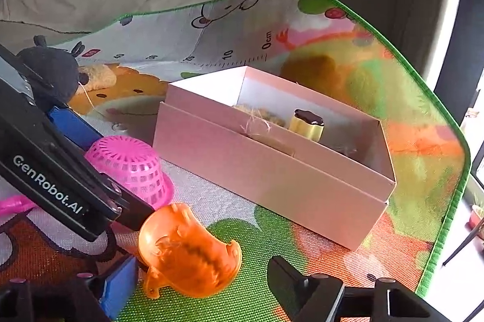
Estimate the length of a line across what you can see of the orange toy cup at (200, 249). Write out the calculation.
True span ≈ 4.7 cm
Edges: (139, 251), (240, 249)
Span in the image = √((240 - 139)² + (251 - 249)²) = 101 px
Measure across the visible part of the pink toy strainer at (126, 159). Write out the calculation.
True span ≈ 6.5 cm
Edges: (97, 140), (174, 191)
Span in the image = √((174 - 97)² + (191 - 140)²) = 92 px
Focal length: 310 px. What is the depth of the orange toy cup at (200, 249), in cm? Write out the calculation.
Depth = focal length × true span / span in the image = 310 × 4.7 / 101 = 14.4 cm
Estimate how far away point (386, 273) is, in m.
0.206
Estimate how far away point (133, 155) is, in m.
0.195
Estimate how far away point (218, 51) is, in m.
0.654
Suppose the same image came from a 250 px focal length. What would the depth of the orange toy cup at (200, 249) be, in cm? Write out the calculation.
Depth = focal length × true span / span in the image = 250 × 4.7 / 101 = 11.6 cm
